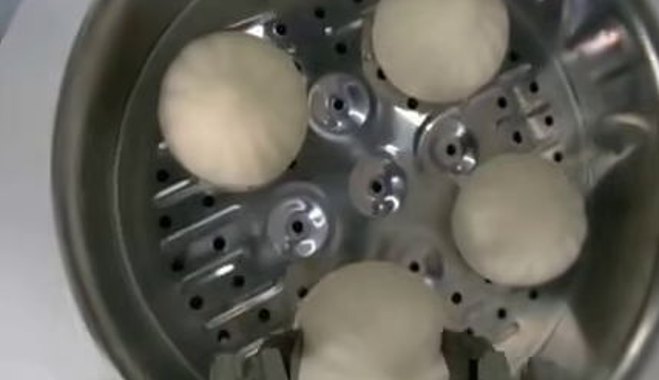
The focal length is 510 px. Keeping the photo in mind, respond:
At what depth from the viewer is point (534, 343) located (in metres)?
0.28

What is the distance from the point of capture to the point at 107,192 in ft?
0.79

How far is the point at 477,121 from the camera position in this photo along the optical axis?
289 mm

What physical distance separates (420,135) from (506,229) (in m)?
0.07

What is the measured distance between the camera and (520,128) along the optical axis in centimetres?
29.2

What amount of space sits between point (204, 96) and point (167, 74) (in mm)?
29

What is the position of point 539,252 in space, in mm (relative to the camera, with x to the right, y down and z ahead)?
(106, 32, 253)

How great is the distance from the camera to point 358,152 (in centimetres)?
28.2

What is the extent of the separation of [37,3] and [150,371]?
12.96 inches

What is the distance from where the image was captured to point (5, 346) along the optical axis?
388 mm

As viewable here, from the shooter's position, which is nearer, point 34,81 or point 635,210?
point 635,210

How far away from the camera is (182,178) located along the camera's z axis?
271 mm

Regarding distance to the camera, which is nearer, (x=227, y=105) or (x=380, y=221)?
(x=227, y=105)

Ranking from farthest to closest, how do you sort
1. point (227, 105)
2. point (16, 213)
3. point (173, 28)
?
point (16, 213) > point (173, 28) > point (227, 105)

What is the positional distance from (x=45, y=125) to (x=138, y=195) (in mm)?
199

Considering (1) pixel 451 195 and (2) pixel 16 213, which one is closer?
(1) pixel 451 195

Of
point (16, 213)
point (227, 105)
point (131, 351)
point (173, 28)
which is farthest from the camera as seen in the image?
point (16, 213)

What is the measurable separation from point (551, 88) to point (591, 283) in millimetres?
112

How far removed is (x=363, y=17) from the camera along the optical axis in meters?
0.29

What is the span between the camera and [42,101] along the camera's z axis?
0.41 m

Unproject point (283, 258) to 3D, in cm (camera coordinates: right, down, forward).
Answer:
(-2.4, 3.7, 27.2)

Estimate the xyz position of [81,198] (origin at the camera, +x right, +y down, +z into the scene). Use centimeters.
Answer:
(-10.4, 0.4, 21.9)

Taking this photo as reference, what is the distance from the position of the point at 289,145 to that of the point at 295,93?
26 mm
